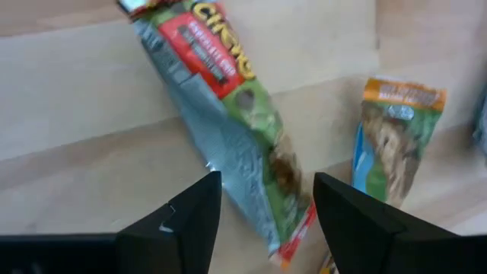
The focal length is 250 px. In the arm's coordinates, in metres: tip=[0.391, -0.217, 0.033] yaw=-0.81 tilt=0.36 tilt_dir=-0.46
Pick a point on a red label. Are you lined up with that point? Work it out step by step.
Red label: at (204, 55)
Where the gripper would land: (268, 182)
Error right in the image: about -0.027 m
Error up in the image: about 0.052 m
Image right, in the arm's axes = (cos(yaw), sin(yaw)) = (cos(-0.81), sin(-0.81)) = (0.689, -0.724)
Image up, in the arm's axes = (-sin(yaw), cos(yaw)) = (0.724, 0.689)
Move = error right * image right + error up * image up = -0.027 * (0.689, -0.724) + 0.052 * (0.724, 0.689) = (0.019, 0.055) m
New position = tip + move = (0.391, -0.217) + (0.019, 0.055) = (0.410, -0.162) m
Length of the move = sqrt(0.019^2 + 0.055^2) = 0.058 m
Lined up (within 0.02 m)? 0.058 >= 0.02, so no
